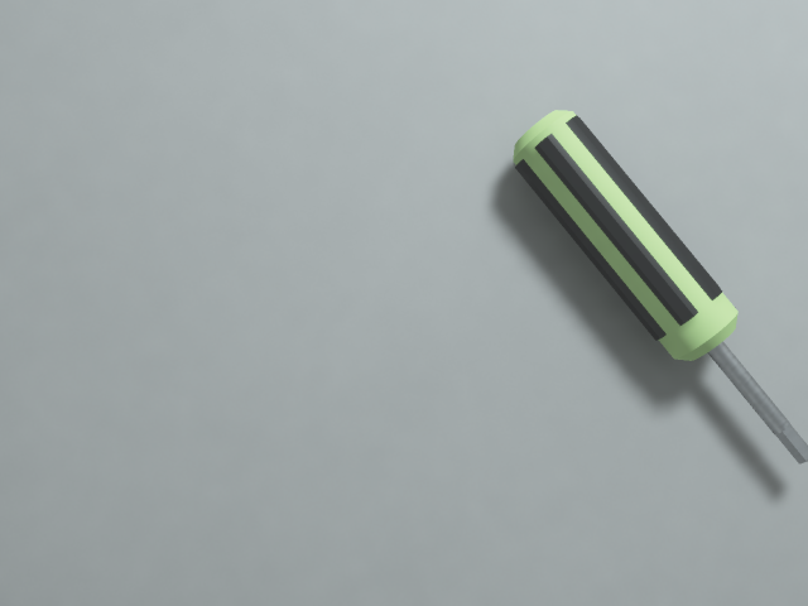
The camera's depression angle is 82 degrees.
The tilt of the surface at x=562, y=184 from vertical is 36 degrees.
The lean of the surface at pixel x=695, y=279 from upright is 84 degrees.
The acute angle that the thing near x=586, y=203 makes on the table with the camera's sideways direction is 52 degrees.
